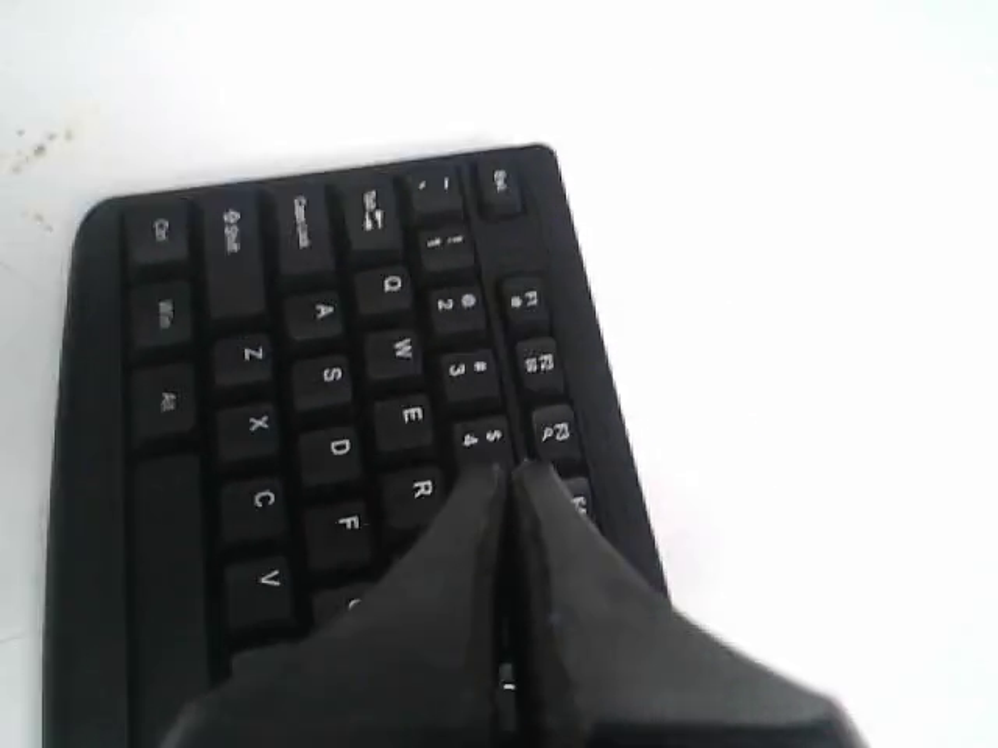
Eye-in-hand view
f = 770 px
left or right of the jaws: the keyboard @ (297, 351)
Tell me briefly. Pretty sure it's left.
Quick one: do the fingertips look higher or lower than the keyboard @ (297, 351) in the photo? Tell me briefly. The fingertips are lower in the photo.
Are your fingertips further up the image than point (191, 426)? No.
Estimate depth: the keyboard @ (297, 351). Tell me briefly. 8.0 in, roughly.
